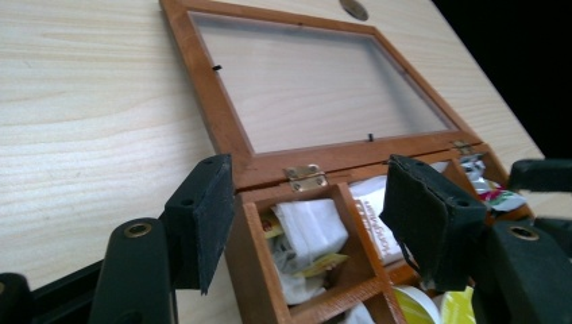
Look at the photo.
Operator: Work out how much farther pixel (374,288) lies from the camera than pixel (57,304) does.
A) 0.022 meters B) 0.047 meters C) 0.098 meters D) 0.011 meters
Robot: C
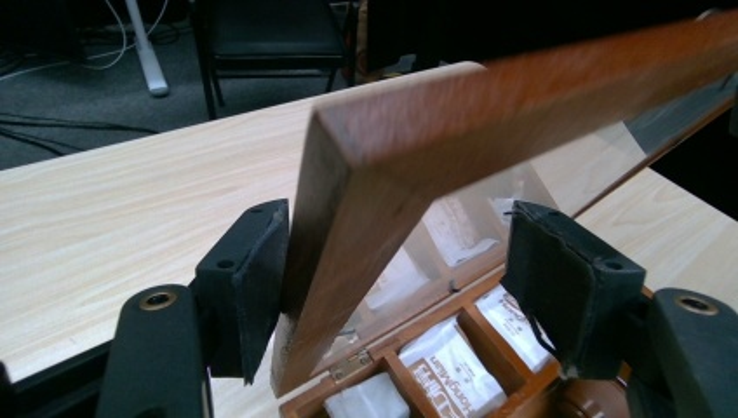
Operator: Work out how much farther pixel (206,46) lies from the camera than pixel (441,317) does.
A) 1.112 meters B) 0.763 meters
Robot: B
